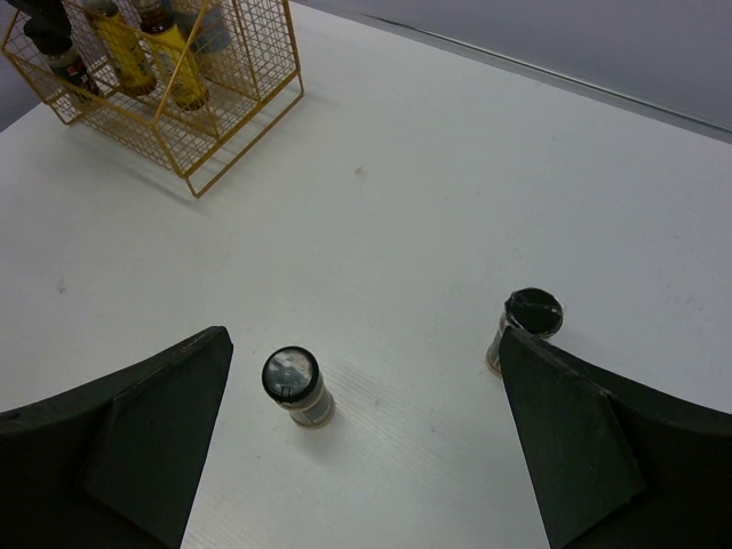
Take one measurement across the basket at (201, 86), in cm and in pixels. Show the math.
Physical size ~ 33.2 cm
Edges: (40, 98), (300, 98)
Size in pixels = 300 - 40 = 260 px
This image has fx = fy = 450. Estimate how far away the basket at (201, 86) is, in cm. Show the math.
Distance = focal length * physical size / size in pixels = 450 * 33.2 / 260 = 57.5 cm
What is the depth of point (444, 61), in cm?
63.7
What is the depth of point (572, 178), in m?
0.52
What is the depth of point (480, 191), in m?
0.51
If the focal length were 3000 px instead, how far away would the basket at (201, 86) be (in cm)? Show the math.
Distance = focal length * physical size / size in pixels = 3000 * 33.2 / 260 = 383.1 cm
